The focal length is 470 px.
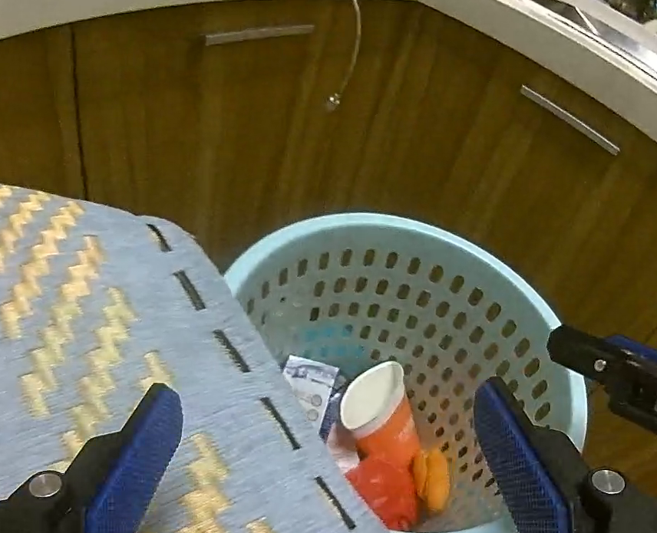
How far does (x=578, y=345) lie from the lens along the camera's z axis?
192 mm

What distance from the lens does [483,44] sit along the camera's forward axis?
534 mm

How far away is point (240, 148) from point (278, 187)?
11.8cm

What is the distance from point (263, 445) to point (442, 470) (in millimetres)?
310

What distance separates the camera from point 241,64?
0.47 metres

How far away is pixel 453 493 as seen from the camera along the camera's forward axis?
39.4cm

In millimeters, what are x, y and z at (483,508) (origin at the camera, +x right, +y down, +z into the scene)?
(116, 182, 308)

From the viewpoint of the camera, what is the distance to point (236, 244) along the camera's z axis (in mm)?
683

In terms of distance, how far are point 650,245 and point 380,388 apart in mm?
365

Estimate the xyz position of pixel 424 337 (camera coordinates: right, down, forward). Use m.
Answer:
(0.092, 0.068, 0.444)

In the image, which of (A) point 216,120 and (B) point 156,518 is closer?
(B) point 156,518

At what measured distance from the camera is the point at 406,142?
0.69 m

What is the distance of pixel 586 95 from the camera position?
46.1cm

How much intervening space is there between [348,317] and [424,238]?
0.11m

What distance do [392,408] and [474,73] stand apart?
0.43 m

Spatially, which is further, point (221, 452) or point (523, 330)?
point (523, 330)

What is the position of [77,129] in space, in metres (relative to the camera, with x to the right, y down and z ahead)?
(-0.233, -0.127, 0.382)

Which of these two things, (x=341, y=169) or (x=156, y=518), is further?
(x=341, y=169)

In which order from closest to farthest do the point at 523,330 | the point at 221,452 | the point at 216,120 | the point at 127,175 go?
the point at 221,452
the point at 523,330
the point at 127,175
the point at 216,120

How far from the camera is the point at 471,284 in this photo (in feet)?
1.29

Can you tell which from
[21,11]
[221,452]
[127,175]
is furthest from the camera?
[127,175]

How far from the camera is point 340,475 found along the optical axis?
0.18 m

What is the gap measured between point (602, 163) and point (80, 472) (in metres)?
0.57
